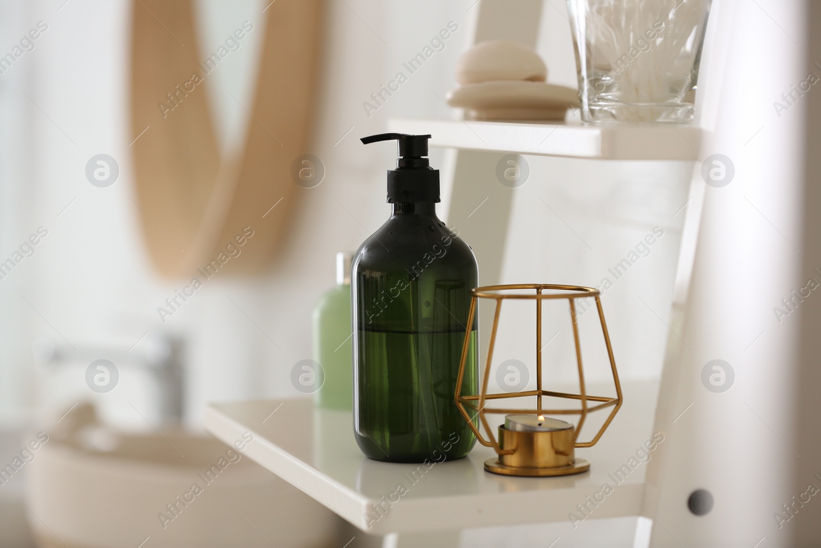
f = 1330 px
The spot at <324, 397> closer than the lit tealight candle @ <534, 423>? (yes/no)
no
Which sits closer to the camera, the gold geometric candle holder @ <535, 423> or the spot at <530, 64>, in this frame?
The gold geometric candle holder @ <535, 423>, it seems.
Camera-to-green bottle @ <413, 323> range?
Close to 809 millimeters.
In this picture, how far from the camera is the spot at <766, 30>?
It's about 765 millimeters away.
